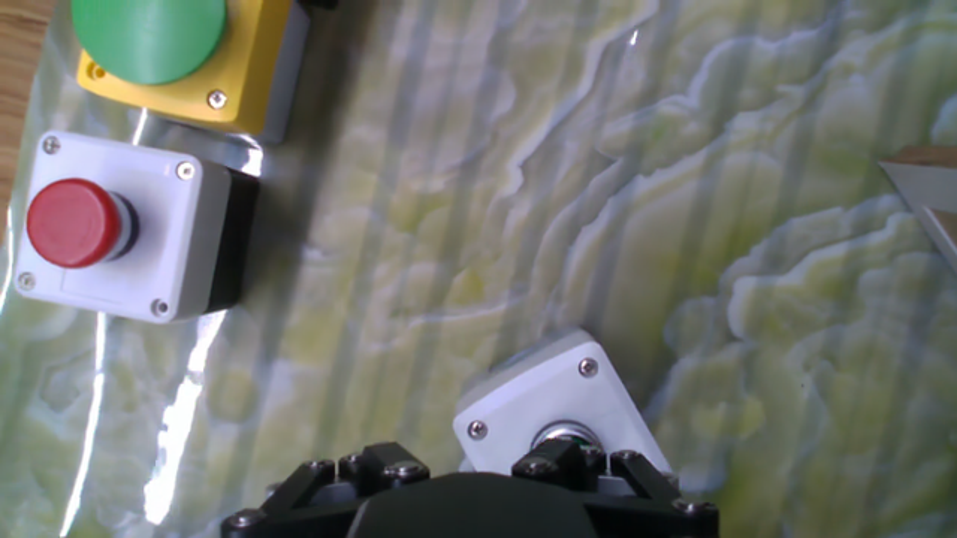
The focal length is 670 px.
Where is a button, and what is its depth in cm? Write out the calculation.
Location: (75, 218)
Edges: (75, 180), (75, 268)
Span in the image = 268 - 180 = 88 px
Real span ≈ 3.4 cm
Distance = focal length × real span / span in the image = 670 × 3.4 / 88 = 25.9 cm
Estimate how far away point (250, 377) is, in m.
0.35
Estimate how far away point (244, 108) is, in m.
0.29
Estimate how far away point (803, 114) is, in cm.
34.1
